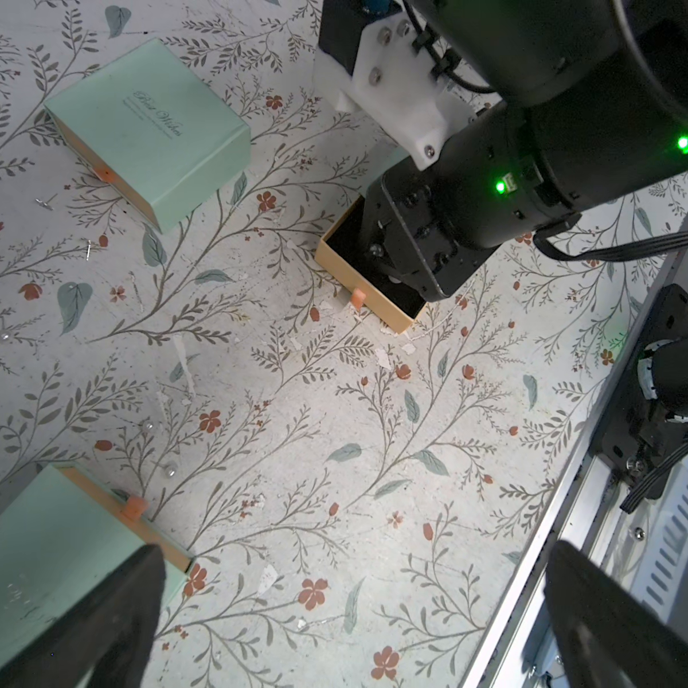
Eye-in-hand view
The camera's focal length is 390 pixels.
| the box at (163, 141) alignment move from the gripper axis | left: 12.4 centimeters and up: 8.4 centimeters |
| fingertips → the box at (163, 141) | 26.8 centimeters |
